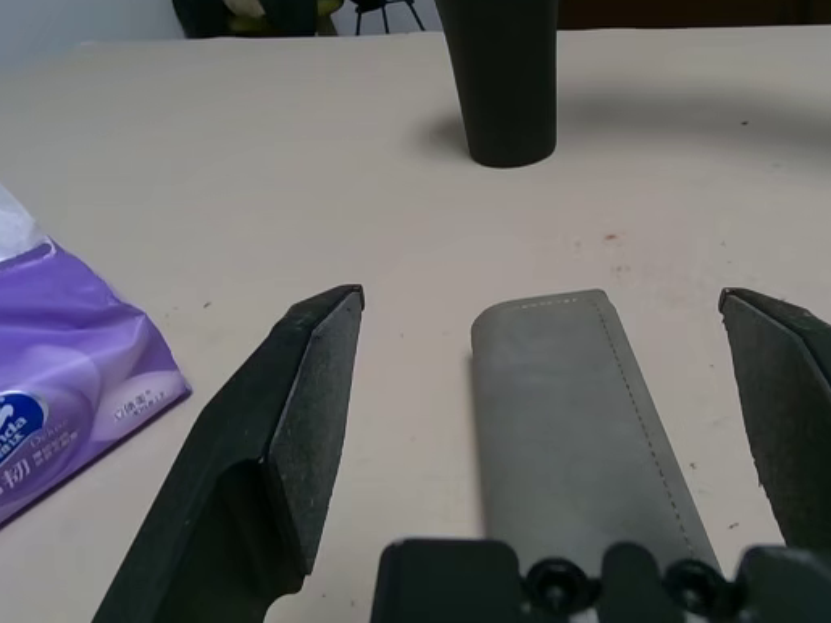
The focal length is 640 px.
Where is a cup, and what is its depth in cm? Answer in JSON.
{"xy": [501, 60], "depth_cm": 37.2}
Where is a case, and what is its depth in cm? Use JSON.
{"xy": [586, 413], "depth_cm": 19.7}
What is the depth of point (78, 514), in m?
0.219
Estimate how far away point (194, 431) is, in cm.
7.9
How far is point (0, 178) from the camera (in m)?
0.516
